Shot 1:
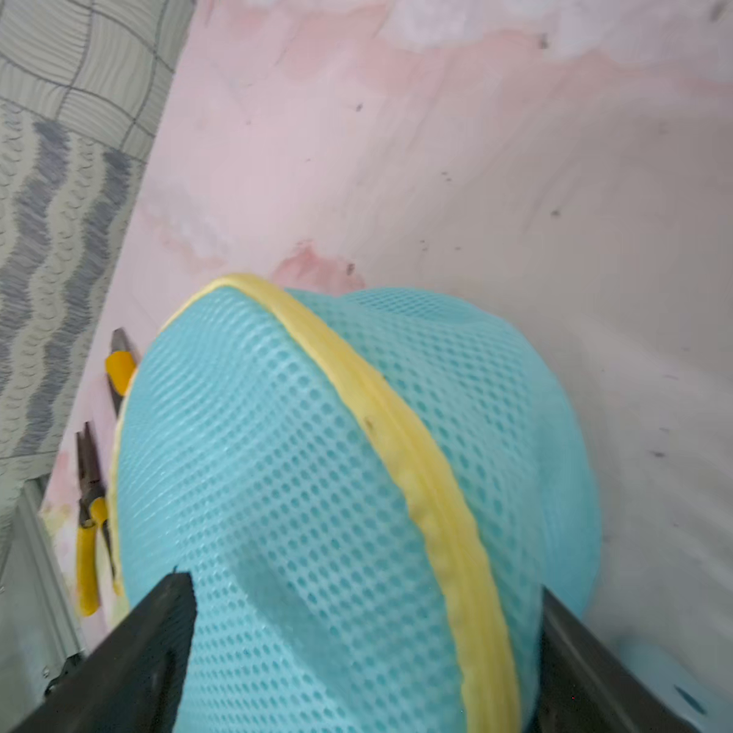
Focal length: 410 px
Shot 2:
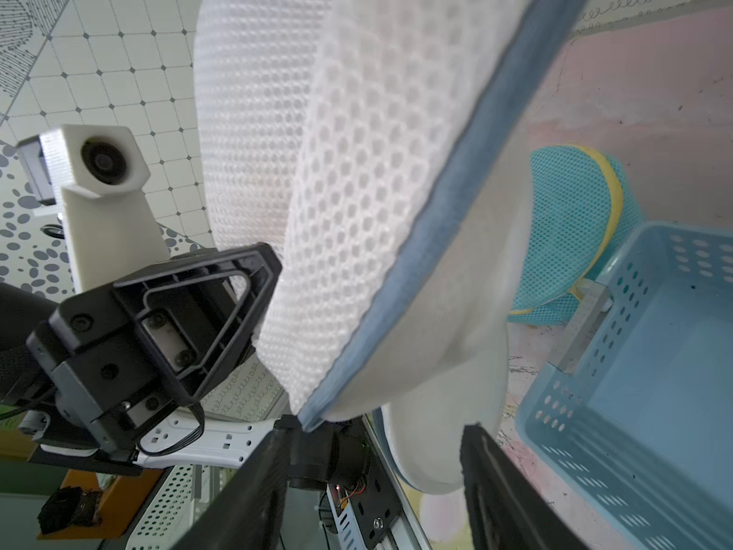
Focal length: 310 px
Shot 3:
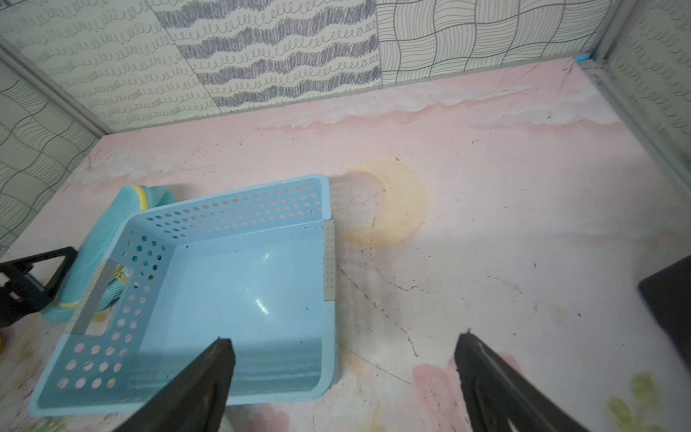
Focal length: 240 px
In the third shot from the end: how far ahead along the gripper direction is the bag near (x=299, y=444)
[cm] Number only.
1.1
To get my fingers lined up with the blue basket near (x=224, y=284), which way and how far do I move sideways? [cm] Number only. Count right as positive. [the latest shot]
-16.9
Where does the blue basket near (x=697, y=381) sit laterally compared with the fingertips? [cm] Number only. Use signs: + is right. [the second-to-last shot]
27.7
